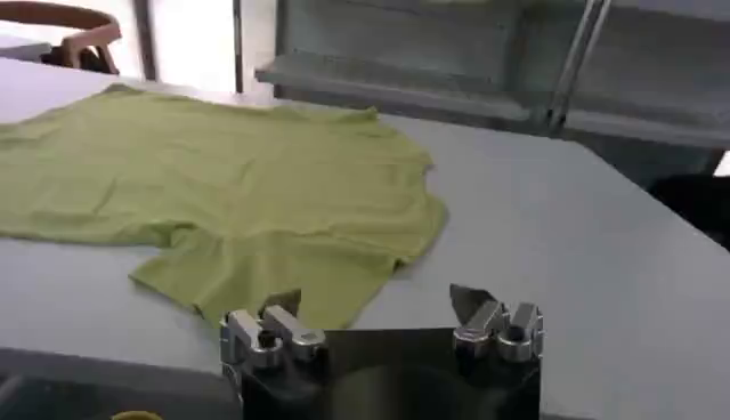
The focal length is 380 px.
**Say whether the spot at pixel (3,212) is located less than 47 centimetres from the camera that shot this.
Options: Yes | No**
Yes

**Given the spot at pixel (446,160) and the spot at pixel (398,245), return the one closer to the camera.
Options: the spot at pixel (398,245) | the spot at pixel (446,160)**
the spot at pixel (398,245)

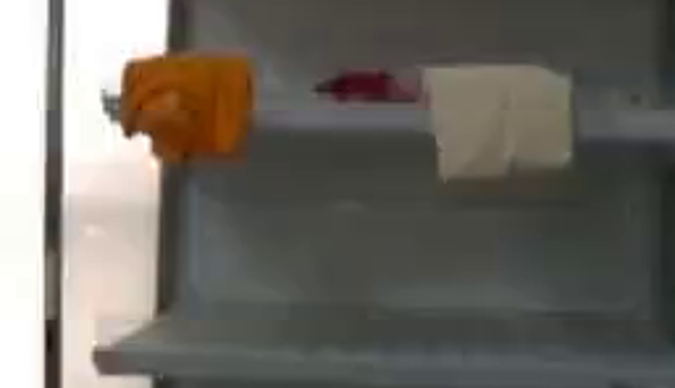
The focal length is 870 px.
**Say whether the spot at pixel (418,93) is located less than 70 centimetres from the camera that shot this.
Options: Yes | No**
No

